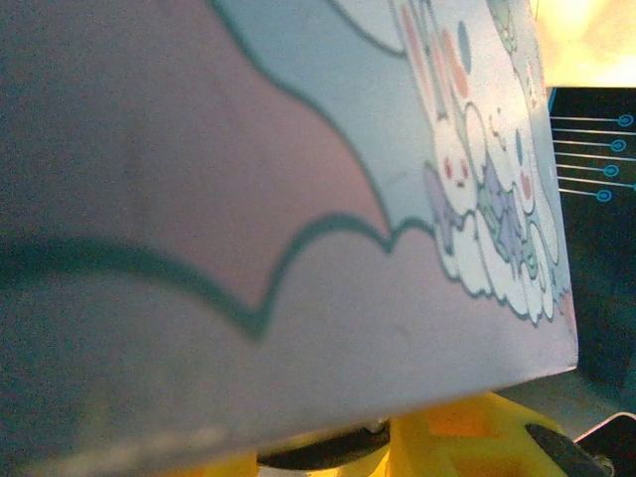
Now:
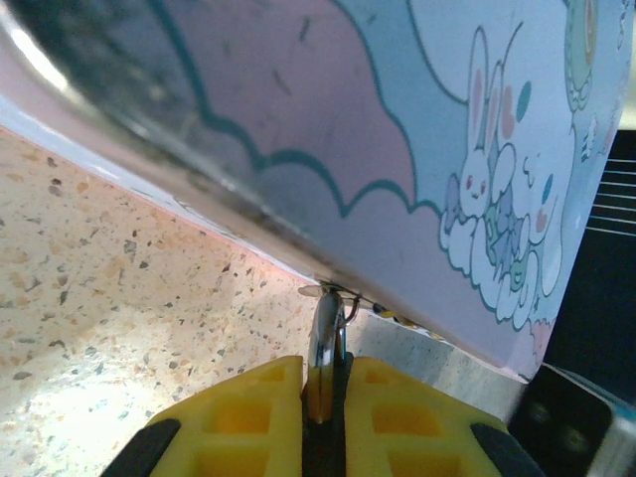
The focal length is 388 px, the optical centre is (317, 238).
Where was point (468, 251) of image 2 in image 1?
moved
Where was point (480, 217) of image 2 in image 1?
moved
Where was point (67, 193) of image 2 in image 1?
out of view
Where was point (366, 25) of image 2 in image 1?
out of view
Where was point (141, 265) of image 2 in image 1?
out of view
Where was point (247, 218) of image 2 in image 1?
moved
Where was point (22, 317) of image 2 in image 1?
out of view
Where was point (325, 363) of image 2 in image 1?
moved
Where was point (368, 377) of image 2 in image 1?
on the gripper
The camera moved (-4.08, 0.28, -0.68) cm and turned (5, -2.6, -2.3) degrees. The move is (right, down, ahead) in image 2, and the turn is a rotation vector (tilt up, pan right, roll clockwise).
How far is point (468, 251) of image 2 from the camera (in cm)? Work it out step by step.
Match in image 1: it moved, so can't triangulate
Depth ≈ 7.7 cm
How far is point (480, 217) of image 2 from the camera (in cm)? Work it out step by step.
Match in image 1: it moved, so can't triangulate
Depth ≈ 7.8 cm
